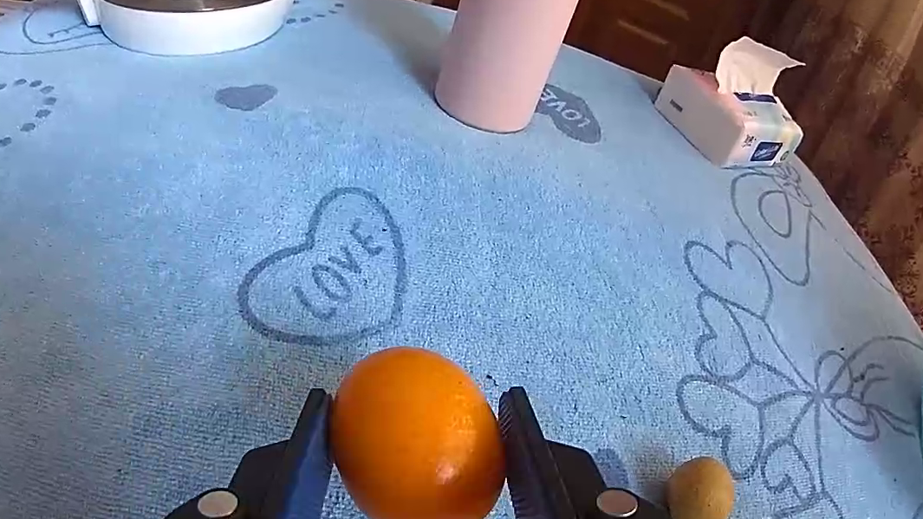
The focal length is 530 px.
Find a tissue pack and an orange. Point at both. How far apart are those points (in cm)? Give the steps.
Tissue pack: at (732, 118), depth ≈ 35.0 cm
Orange: at (414, 431), depth ≈ 10.0 cm
Difference across the image ≈ 28.6 cm
Depth difference = 35.0 − 10.0 = 25.0 cm
Total distance = √(difference across the image² + depth difference²) = √(28.6² + 25.0²) = 38.0 cm
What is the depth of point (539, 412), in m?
0.174
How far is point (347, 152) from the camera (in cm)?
24.7
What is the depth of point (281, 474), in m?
0.084
